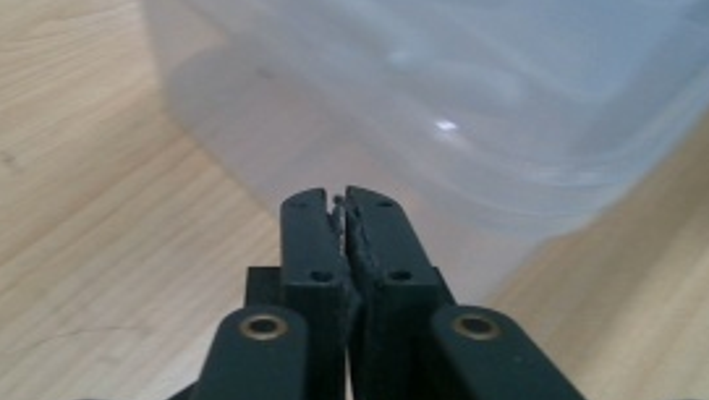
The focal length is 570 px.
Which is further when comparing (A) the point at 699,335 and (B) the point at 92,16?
(B) the point at 92,16

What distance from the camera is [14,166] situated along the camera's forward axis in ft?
0.759

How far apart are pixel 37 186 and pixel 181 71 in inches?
3.16

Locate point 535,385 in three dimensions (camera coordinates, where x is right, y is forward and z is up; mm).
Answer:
(19, 64, -20)

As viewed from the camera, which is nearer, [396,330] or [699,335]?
[396,330]

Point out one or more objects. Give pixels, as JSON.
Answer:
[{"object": "box wall", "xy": [508, 19]}]

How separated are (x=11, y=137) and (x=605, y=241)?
0.268 meters

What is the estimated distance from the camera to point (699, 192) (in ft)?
0.938

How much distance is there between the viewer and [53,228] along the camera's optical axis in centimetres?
22.0

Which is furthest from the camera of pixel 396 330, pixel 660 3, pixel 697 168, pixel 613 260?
pixel 660 3

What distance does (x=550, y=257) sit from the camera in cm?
25.5

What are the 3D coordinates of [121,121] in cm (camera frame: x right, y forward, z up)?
(-10.8, 25.2, 3.7)

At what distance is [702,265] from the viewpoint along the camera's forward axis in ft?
0.869

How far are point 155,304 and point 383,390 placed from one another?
0.152 meters

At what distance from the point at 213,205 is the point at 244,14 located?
100mm

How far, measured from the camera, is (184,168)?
9.64 inches

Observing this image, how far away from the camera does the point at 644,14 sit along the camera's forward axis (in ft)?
1.068

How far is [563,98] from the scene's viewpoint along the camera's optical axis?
0.987 ft
